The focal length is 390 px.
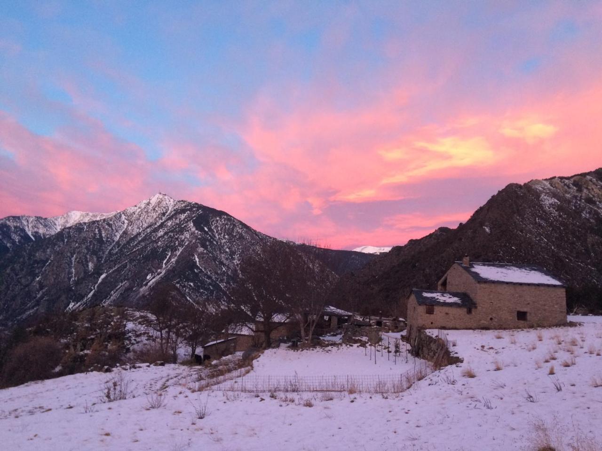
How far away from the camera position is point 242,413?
41.6 feet

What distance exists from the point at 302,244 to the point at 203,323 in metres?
14.4

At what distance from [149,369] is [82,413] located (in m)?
13.4

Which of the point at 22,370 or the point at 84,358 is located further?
the point at 84,358

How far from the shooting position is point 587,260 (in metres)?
69.7

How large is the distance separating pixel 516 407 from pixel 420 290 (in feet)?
80.2

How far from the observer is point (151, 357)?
34.6 meters

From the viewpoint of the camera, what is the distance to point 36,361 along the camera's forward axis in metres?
33.8

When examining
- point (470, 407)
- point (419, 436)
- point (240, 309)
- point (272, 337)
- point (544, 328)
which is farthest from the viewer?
point (272, 337)

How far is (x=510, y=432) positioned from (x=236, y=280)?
31.6m

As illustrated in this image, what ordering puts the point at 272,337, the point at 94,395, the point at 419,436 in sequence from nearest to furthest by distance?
the point at 419,436, the point at 94,395, the point at 272,337

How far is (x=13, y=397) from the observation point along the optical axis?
822 inches

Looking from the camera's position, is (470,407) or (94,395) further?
(94,395)

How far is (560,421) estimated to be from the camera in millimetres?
8891

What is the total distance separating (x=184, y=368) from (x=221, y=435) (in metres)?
19.8

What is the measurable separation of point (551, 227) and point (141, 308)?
7670cm

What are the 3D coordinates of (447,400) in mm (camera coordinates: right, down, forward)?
(4584, 5467, 12352)

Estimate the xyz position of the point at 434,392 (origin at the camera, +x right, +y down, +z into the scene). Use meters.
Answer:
(4.59, 5.75, 13.59)

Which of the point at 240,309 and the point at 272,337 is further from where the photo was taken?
the point at 272,337

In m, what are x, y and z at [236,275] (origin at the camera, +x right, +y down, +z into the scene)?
(-6.49, 5.07, 39.94)

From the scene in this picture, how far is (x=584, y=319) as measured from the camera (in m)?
35.4

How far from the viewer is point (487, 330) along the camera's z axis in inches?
1217

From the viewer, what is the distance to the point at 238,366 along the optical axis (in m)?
27.2
